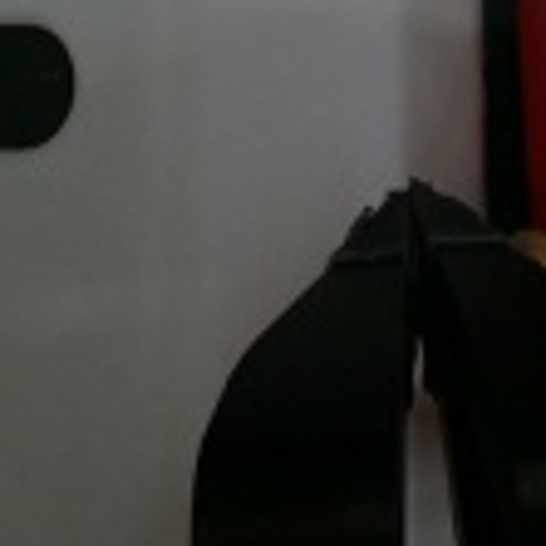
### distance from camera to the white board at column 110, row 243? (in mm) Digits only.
192

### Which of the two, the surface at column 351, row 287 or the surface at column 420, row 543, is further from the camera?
surface at column 420, row 543

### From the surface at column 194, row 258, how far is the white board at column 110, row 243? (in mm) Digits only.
20

